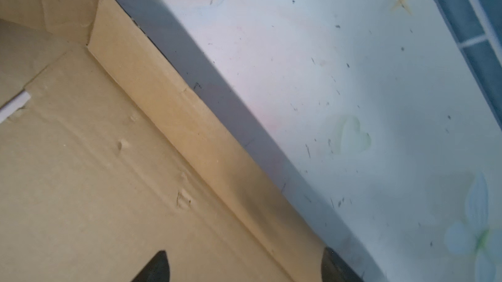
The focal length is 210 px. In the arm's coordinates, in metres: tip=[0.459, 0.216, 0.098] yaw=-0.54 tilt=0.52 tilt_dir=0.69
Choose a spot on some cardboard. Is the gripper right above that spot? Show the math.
Cardboard: at (113, 174)
Where the gripper would land: (220, 208)
Offset right in the image ~ -0.080 m
Offset up in the image ~ 0.029 m
Image right, in the arm's axes = (cos(yaw), sin(yaw)) = (cos(-0.54), sin(-0.54)) = (0.858, -0.514)
Image up, in the arm's axes = (-sin(yaw), cos(yaw)) = (0.514, 0.858)
Move = offset right * image right + offset up * image up = -0.080 * (0.858, -0.514) + 0.029 * (0.514, 0.858) = (-0.054, 0.066) m
New position = tip + move = (0.459, 0.216) + (-0.054, 0.066) = (0.405, 0.282) m
Distance to move = sqrt((-0.054)**2 + 0.066**2) = 0.085 m
Lined up (within 0.02 m)? 0.085 >= 0.02, so no
